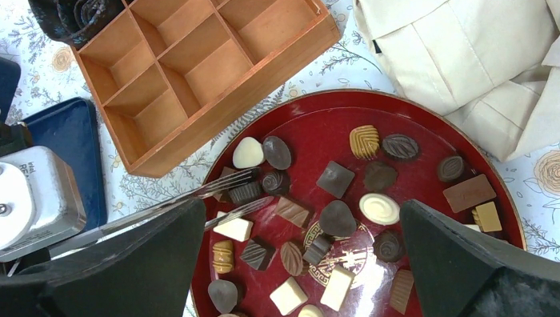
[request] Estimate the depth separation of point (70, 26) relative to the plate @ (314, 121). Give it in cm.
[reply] 8.8 centimetres
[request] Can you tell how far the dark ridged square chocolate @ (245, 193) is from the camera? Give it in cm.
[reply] 34.5 centimetres
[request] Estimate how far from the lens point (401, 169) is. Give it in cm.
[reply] 30.7 centimetres
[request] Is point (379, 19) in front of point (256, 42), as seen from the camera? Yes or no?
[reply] yes
